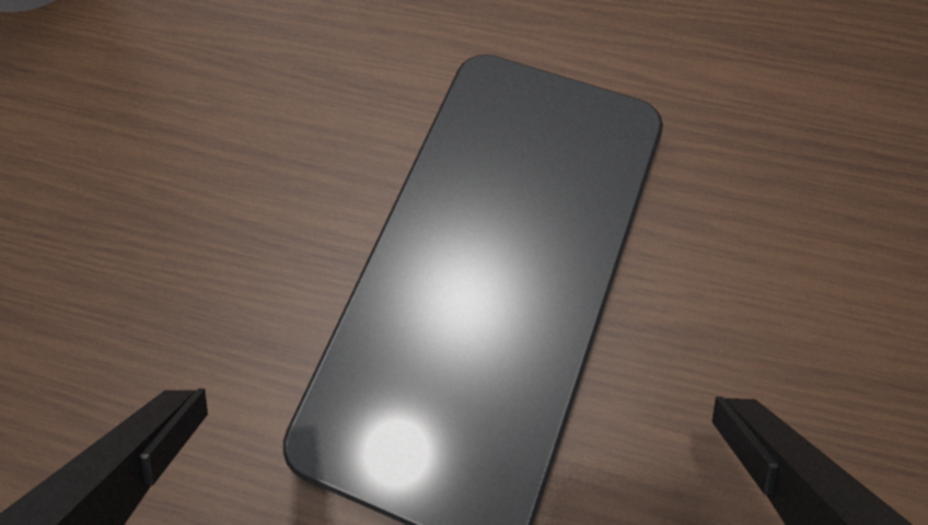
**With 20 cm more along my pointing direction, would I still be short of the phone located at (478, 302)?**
nope

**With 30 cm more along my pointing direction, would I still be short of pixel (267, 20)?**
nope

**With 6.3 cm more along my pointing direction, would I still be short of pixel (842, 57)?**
yep

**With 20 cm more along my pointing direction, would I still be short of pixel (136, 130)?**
nope

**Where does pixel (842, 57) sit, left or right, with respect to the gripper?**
That's right.

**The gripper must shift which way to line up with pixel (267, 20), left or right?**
left

